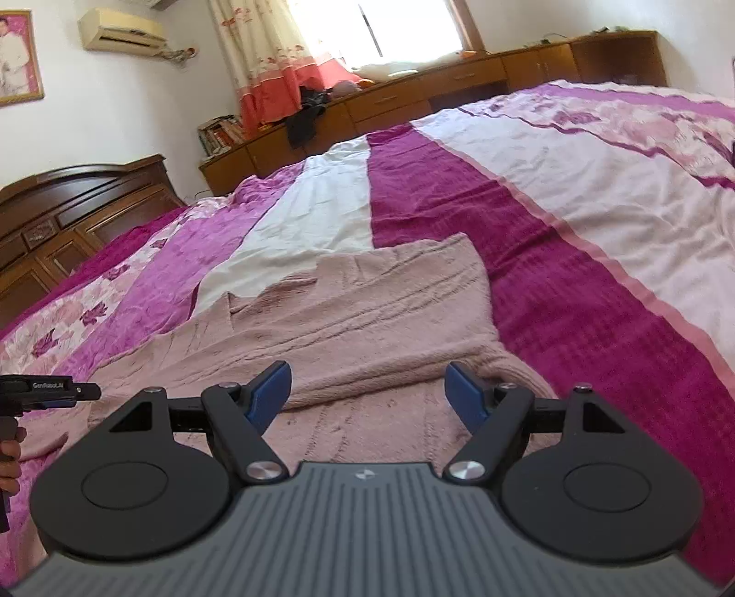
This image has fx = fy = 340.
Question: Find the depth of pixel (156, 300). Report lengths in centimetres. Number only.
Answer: 56.8

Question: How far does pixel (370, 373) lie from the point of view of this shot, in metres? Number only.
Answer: 0.214

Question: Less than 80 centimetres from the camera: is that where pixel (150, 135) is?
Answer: No.

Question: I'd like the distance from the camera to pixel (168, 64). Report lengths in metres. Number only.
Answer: 1.999

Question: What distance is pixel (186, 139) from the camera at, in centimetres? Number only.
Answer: 215.6

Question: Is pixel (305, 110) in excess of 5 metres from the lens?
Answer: No.

